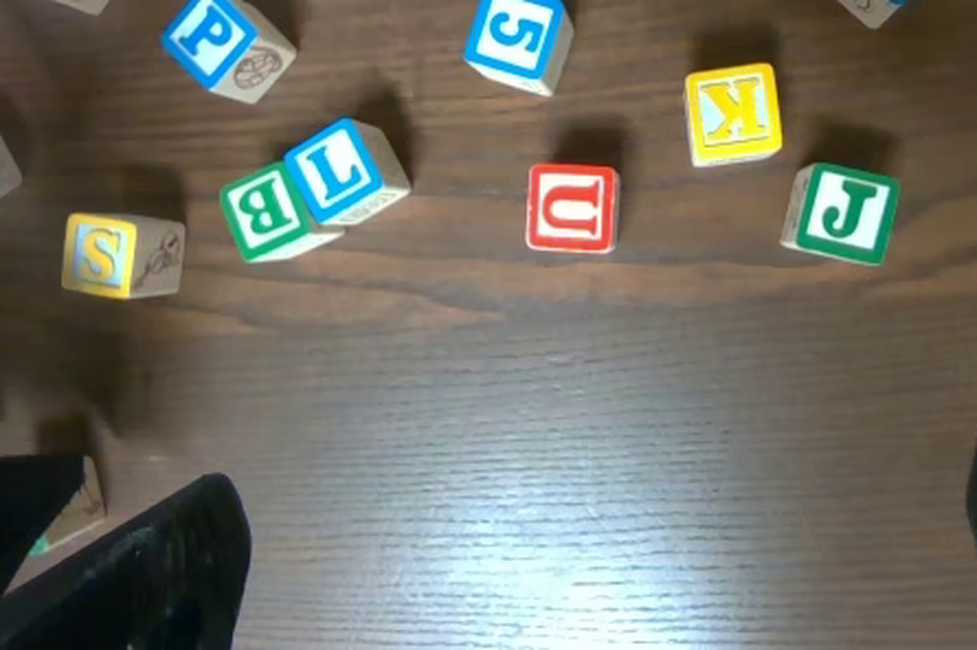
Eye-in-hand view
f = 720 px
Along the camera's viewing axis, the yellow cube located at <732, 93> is 24cm out.
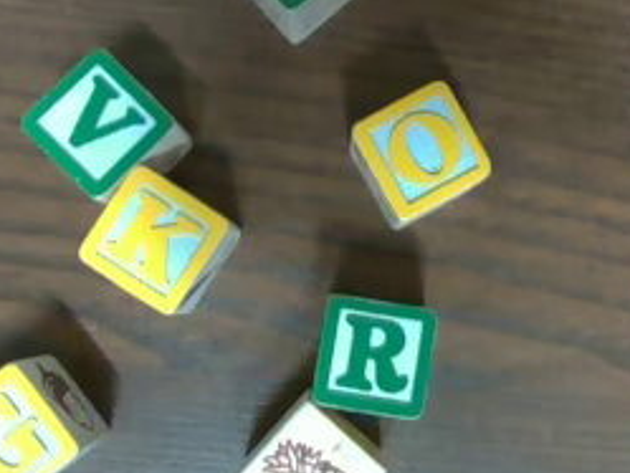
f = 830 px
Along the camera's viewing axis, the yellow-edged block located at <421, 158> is 22cm out.
